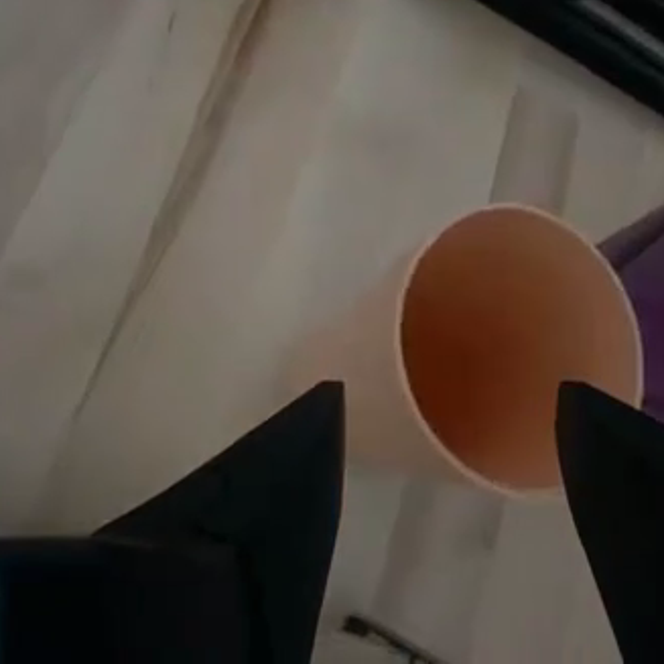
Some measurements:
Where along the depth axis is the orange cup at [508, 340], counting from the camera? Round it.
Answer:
From the viewpoint of this photo, the orange cup at [508, 340] is 22 centimetres away.
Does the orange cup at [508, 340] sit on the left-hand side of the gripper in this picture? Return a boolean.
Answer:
False
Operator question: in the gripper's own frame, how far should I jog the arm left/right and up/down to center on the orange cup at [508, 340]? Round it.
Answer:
The in-plane displacement from the gripper axis to the orange cup at [508, 340] amounts to 2 centimetres right and 3 centimetres down.
